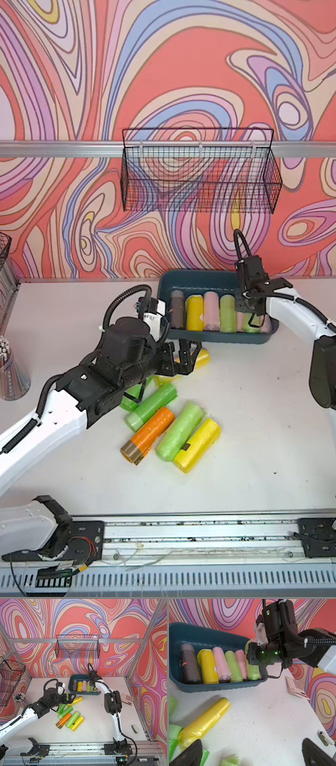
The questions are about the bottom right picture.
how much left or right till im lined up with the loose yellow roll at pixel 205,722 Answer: I'd say 11.9 cm to the left.
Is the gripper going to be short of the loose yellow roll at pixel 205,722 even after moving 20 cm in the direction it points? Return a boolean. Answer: False
